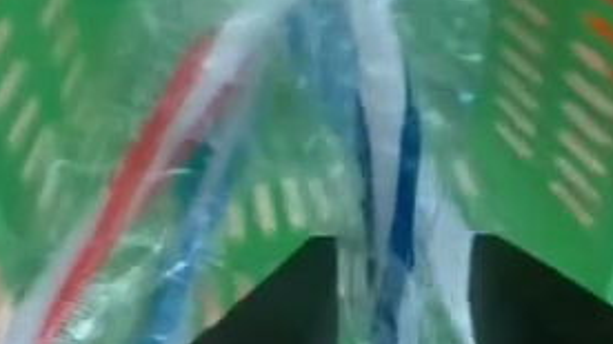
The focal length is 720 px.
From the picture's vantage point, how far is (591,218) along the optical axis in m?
0.141

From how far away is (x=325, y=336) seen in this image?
3.19 inches

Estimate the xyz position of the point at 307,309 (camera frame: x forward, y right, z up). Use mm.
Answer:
(79, 0, -15)

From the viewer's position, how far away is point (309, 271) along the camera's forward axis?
9.0cm

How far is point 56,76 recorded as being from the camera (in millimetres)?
132

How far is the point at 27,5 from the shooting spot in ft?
0.398

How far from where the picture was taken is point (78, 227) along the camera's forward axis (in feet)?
0.459

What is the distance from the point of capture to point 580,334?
0.072 meters

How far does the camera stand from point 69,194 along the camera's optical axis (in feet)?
0.459

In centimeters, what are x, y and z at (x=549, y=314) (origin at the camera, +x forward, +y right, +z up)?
(7.7, 2.6, -1.5)

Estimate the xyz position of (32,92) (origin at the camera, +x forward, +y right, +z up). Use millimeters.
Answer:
(128, -48, 14)

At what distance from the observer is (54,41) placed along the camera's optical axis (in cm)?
12.9
